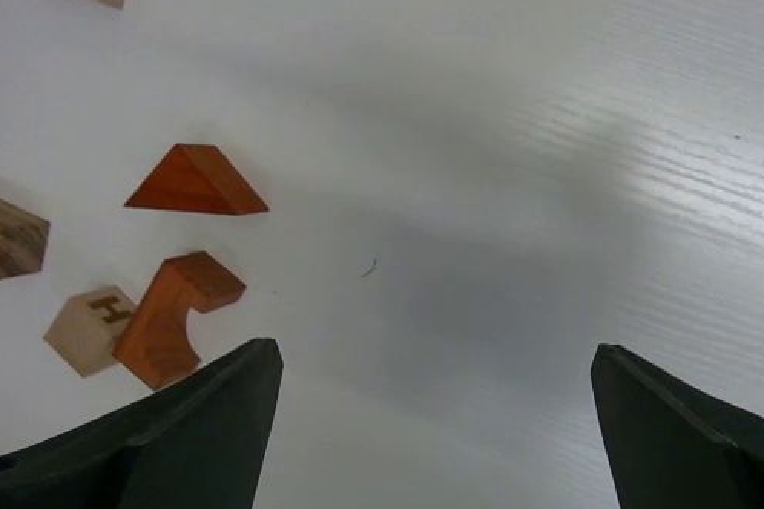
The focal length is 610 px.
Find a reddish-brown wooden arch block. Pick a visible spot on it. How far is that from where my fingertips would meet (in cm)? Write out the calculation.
Where the fingertips would meet: at (430, 360), depth ≈ 14.9 cm
Reddish-brown wooden arch block: at (152, 348), depth ≈ 28.3 cm
Forward = object depth - fingertip depth = 28.3 - 14.9 = 13.4 cm
Right of the fingertips ≈ -13.4 cm
Down from the fingertips ≈ 1.5 cm
Total distance = √(forward² + right² + down²) = √(13.4² + (-13.4)² + 1.5²) = 19.0 cm
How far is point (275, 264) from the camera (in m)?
0.288
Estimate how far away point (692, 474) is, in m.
0.090
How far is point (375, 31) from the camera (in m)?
0.257
